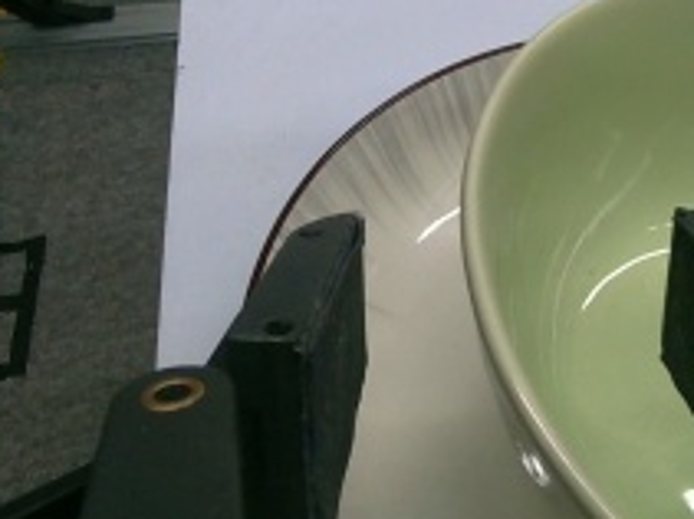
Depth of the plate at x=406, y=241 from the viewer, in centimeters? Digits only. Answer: 16.8
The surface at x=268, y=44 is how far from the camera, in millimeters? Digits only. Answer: 228
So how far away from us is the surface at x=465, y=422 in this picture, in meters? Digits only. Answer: 0.151
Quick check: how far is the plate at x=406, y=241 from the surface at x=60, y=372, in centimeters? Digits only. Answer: 80.8
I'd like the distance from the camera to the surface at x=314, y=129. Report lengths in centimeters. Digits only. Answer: 20.7
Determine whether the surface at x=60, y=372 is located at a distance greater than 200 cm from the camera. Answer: No
